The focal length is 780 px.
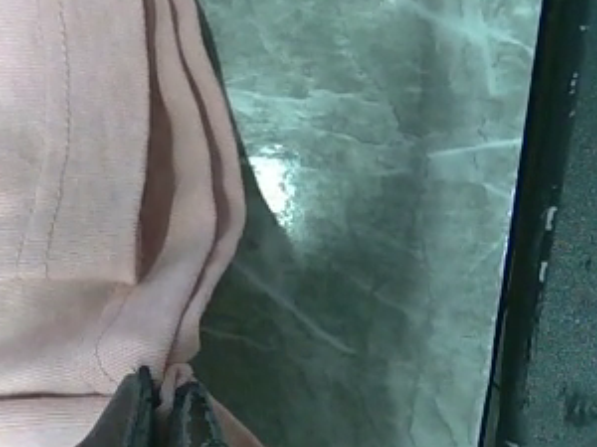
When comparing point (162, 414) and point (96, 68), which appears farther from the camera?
point (96, 68)

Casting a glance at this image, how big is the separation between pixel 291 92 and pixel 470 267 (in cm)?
5.4

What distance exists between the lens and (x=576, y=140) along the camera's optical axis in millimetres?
163

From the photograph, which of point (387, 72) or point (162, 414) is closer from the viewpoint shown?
point (162, 414)

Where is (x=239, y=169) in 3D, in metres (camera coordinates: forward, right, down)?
(0.177, -0.013, -0.012)

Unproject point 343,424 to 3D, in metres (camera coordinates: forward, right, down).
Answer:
(0.183, 0.011, 0.048)

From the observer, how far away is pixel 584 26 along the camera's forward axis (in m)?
0.160

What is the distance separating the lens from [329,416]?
0.184 metres

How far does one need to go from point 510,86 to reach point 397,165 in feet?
0.088

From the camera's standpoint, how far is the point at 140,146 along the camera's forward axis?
17.4 cm

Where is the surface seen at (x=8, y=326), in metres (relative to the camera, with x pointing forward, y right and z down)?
(0.183, -0.071, 0.025)

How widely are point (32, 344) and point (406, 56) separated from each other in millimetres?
108

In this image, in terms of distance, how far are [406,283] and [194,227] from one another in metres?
0.049

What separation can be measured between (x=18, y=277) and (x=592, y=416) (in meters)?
0.133

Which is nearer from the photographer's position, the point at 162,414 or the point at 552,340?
the point at 162,414

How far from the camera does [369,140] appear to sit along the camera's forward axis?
17.2 centimetres

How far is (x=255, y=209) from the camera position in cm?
17.9

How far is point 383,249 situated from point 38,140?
83 millimetres

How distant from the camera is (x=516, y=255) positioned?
0.170 metres

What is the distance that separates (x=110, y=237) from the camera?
0.580 ft

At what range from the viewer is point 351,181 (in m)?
0.174
